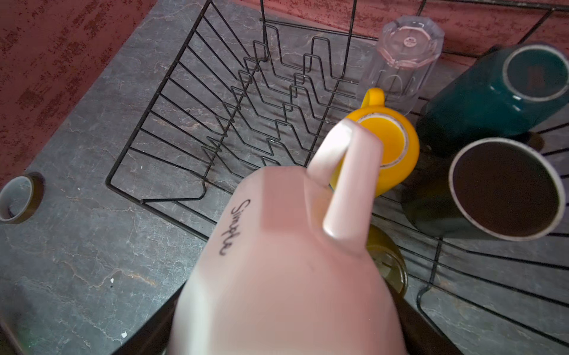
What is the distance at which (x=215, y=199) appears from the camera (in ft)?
1.099

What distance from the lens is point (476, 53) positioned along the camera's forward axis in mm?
312

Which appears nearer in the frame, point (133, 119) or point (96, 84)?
point (133, 119)

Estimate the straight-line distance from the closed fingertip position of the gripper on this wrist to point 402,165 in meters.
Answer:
0.148

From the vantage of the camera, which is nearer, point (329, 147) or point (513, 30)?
point (329, 147)

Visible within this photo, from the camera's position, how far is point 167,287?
12.20 inches

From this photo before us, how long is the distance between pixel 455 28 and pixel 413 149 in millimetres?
262

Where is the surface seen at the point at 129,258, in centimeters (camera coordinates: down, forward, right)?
(13.5, 33.4, -25.3)

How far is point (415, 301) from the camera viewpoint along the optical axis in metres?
0.250

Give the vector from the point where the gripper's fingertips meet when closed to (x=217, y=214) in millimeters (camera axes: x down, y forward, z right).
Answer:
(15, 233, -102)

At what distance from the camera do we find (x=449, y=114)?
0.211 meters

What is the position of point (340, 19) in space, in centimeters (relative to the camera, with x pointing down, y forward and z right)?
(-27.5, 38.4, 11.5)

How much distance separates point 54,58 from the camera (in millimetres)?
442

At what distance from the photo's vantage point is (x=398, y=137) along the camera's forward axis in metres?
0.182

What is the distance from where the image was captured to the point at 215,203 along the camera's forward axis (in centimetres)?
33.3

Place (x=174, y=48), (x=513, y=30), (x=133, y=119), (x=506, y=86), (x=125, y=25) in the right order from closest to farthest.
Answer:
(x=506, y=86), (x=513, y=30), (x=133, y=119), (x=174, y=48), (x=125, y=25)

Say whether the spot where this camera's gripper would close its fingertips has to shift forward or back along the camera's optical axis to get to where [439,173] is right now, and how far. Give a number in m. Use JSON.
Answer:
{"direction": "forward", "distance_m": 0.091}

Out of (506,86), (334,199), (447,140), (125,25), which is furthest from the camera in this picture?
(125,25)

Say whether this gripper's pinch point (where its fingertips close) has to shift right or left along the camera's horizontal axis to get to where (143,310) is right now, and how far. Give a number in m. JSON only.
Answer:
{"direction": "left", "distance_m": 0.210}

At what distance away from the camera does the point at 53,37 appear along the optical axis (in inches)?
16.81

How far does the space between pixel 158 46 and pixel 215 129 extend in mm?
272

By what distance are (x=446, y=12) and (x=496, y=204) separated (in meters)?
0.283

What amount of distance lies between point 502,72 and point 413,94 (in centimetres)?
8.6

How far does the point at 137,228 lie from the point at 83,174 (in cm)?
17.8

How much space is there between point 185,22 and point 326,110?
40.3cm

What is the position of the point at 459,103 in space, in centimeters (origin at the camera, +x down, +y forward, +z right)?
(-6.4, 19.8, 17.7)

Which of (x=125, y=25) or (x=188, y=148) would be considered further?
(x=125, y=25)
